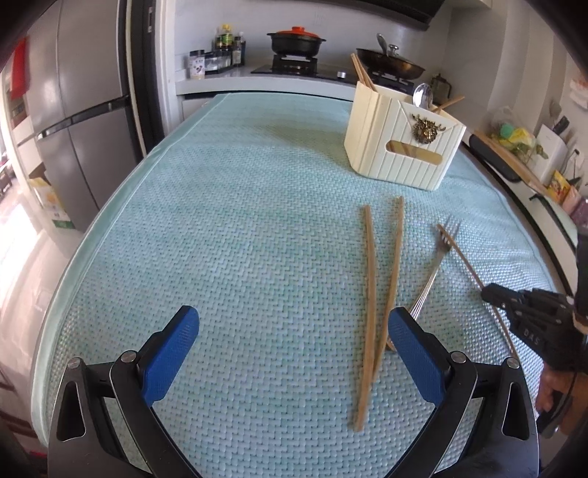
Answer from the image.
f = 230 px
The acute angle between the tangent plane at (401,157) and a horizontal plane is 89 degrees.
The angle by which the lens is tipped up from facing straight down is 42 degrees.
